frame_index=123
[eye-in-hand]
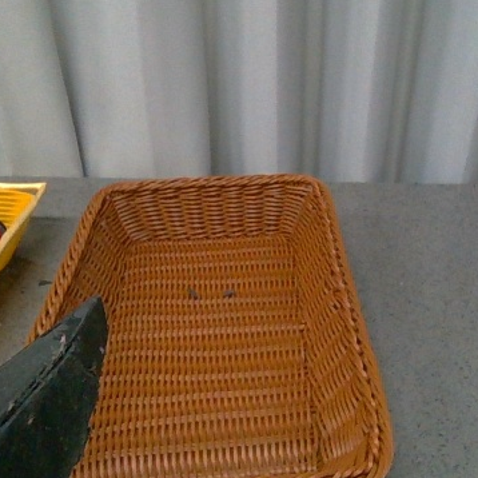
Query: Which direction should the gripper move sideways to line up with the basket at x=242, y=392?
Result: left
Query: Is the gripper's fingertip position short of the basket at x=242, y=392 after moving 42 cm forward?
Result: no
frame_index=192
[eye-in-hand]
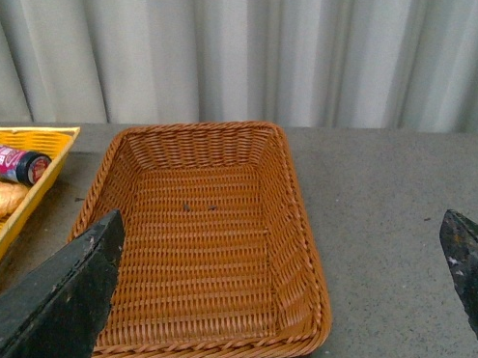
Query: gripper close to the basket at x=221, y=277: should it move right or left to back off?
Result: right
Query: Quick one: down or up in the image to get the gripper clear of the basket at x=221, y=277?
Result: up
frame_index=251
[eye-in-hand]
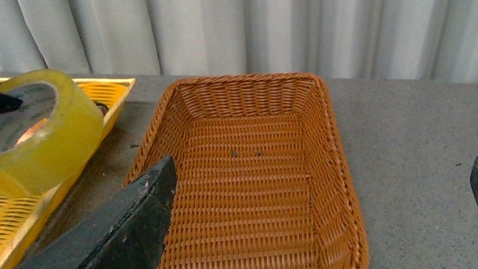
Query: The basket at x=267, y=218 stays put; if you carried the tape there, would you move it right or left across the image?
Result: right
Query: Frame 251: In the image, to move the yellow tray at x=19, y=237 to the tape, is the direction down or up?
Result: up
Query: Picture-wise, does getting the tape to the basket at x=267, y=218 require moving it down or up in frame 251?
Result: down
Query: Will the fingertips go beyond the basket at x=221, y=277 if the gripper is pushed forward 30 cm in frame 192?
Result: yes
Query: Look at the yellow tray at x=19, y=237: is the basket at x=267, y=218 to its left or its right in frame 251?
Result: right
